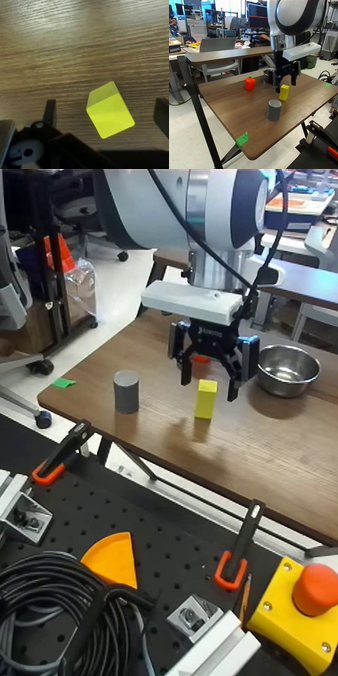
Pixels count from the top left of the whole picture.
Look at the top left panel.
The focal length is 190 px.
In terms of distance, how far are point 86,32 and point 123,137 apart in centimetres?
12.8

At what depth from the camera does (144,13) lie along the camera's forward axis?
20.2cm

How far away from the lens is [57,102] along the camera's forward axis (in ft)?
0.745

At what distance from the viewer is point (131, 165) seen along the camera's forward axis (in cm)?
8.6

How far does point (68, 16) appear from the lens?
8.29 inches

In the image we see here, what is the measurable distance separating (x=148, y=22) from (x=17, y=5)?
0.146 meters

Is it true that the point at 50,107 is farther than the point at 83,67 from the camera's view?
No

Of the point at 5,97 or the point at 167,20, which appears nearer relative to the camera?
the point at 167,20

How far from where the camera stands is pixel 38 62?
222mm

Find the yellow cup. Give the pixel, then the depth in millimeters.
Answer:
[110,114], 158 millimeters

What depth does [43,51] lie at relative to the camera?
0.219 metres

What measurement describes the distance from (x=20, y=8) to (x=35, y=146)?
0.169 meters

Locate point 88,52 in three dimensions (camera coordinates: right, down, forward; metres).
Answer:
(0.004, -0.035, 0.214)

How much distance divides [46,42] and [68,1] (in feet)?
0.169

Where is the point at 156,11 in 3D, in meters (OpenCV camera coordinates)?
(0.073, -0.075, 0.201)

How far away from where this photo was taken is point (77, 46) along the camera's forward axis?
0.214 metres

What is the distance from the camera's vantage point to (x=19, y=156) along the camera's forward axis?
0.352 ft
